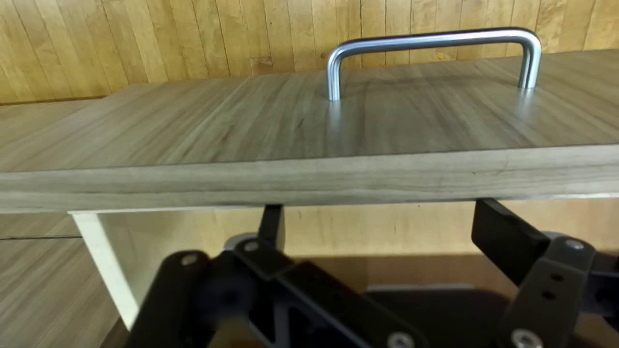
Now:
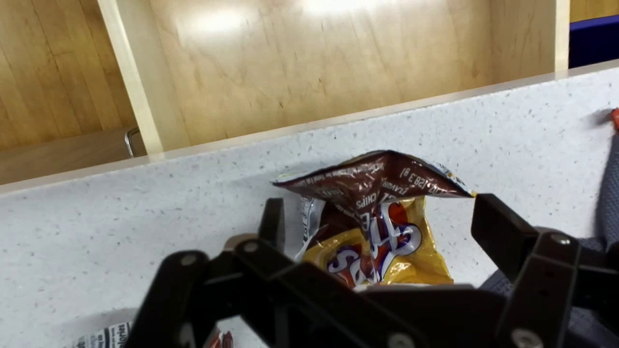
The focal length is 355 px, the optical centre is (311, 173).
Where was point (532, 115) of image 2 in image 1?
out of view
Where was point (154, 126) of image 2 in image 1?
[127, 297]
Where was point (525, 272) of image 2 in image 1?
on the gripper
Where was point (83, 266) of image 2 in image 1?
out of view
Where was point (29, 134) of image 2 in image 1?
[80, 86]
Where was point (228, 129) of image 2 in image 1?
hidden
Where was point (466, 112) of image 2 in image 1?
out of view
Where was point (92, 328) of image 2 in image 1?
out of view
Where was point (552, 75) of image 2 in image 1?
out of view
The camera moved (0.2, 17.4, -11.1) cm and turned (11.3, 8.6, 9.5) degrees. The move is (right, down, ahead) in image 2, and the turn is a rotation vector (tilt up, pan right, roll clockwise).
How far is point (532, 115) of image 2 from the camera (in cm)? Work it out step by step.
Match in image 1: out of view, so can't triangulate
Estimated depth ≈ 24.5 cm
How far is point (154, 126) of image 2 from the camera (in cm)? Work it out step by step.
Match in image 1: (127, 297)
Lens distortion: small
Without the rotation = (127, 297) rotated by (-11.3, -8.6, -9.5) degrees = (62, 442)
Shift in y = 442 - 126 = 316 px
Pixels from centre = 442 - 173 = 269 px
Depth = (focal length × move down - pixels from centre × move ahead) / shift = (355 × 17.4 - 269 × (-11.1)) / 316 = (6177 - (-2985.9)) / 316 = 9162.9 / 316 = 29.0 cm
